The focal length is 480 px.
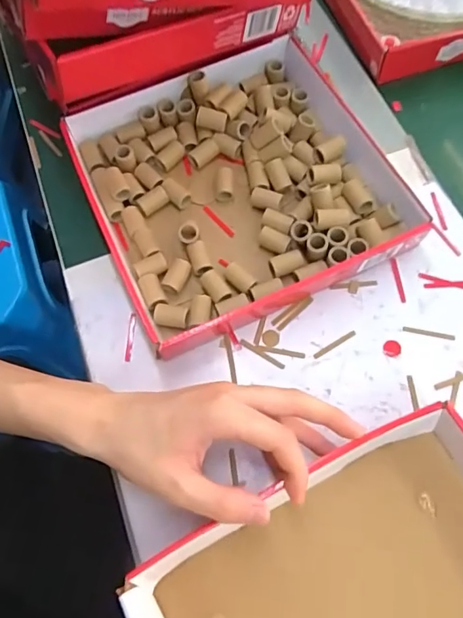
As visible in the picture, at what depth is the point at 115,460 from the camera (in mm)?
300

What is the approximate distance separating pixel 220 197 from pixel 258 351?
0.142 meters

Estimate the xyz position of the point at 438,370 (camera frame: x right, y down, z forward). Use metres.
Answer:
(0.158, 0.047, 0.368)

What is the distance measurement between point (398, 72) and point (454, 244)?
0.196 meters

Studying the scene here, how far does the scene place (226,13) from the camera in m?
0.383

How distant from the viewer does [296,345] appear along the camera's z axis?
0.380 m

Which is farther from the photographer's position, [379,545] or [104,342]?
[104,342]

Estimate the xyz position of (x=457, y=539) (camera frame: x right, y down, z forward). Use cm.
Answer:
(15.0, 15.3, 31.9)

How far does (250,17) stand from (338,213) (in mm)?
188

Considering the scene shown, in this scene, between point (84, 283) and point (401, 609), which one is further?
point (84, 283)

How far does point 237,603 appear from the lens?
1.017ft

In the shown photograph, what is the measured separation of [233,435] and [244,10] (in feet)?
1.100

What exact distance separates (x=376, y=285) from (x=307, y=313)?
0.201 feet

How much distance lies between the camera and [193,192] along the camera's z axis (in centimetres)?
43.5

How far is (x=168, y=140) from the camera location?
1.451 feet

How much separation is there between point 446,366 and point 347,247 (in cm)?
11.9

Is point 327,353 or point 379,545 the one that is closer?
point 379,545

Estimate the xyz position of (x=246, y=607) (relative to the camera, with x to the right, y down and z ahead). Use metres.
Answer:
(0.009, 0.191, 0.308)

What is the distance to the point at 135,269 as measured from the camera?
15.35 inches

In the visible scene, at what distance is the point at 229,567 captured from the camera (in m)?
0.320

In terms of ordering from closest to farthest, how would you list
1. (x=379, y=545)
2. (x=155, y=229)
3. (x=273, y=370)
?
(x=379, y=545)
(x=273, y=370)
(x=155, y=229)

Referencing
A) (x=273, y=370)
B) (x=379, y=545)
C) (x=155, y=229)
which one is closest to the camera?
(x=379, y=545)

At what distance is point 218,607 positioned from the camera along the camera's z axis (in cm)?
30.9
